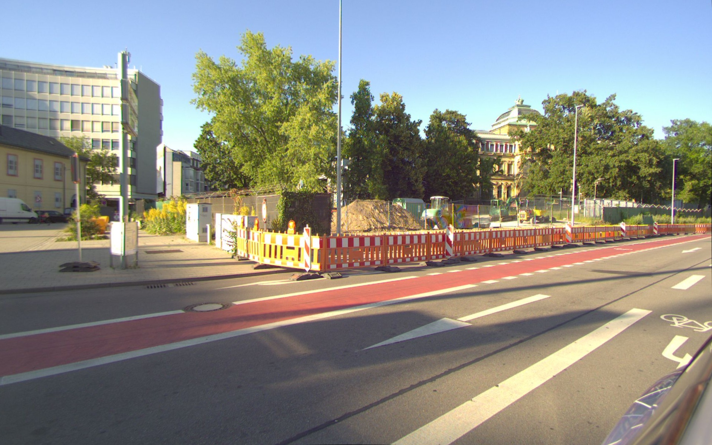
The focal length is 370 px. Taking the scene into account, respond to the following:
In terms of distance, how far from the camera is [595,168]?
191 ft

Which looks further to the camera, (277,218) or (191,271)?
(277,218)

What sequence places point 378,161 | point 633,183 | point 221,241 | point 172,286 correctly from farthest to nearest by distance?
point 633,183 > point 378,161 > point 221,241 > point 172,286

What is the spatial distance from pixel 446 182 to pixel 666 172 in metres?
41.2

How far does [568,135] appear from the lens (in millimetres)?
62939

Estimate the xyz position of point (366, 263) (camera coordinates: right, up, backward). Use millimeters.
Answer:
(449, -1289, -10856)

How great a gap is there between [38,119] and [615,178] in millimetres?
100059

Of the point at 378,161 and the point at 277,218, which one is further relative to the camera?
the point at 378,161

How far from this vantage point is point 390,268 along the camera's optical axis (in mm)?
10895

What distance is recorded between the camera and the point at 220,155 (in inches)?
1830

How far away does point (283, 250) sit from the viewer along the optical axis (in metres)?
13.4

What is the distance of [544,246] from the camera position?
1952 centimetres

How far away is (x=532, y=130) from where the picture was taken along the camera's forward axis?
67.4 m

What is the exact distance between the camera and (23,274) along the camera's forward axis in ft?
29.1

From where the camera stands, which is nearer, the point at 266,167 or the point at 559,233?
the point at 559,233

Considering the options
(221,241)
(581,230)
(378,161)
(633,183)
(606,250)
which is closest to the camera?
(221,241)

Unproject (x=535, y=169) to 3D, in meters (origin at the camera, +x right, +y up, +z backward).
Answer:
(39.42, 10.02, -78.86)

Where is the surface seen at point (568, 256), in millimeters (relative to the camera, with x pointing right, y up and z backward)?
(8462, -1440, -14363)

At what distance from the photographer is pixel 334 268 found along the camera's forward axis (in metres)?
10.5

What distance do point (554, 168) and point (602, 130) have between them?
31.3 feet

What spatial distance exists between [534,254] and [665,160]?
65.3 metres

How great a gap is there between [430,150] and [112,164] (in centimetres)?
5271

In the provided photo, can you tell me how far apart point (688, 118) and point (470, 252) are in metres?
93.9
